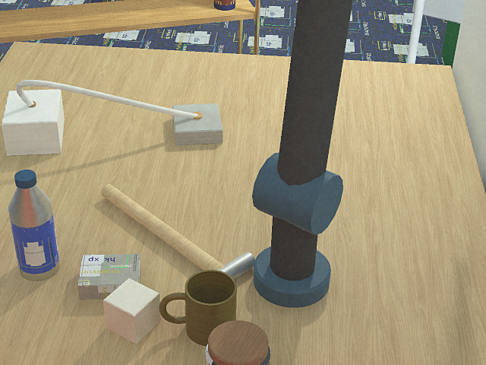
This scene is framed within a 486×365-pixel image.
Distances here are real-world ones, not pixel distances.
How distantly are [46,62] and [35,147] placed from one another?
0.37 meters

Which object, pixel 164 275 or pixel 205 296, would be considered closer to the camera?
pixel 205 296

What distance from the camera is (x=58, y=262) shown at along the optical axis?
50.71 inches

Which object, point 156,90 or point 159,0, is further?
point 159,0

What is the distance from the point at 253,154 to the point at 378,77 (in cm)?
42.0

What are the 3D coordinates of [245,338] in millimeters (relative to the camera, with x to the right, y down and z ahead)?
(3, 195, 1044)

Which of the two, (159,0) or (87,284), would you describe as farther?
(159,0)

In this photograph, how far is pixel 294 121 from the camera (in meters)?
1.10

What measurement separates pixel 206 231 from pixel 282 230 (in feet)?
0.74

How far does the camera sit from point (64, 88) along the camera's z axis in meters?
1.49

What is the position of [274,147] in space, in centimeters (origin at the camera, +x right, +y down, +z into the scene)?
(6.0, -6.6, 159.3)

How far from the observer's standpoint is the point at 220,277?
1.19 meters

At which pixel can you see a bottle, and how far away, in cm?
(33,229), 121.6 cm

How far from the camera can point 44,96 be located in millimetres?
1587

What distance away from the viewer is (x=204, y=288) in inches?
47.24

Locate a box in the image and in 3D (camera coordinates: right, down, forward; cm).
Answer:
(106,274), at (-20.4, 13.7, 124.8)

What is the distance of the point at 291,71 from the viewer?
1.08m

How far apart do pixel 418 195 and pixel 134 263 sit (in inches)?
20.86

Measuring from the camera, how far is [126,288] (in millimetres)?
1183
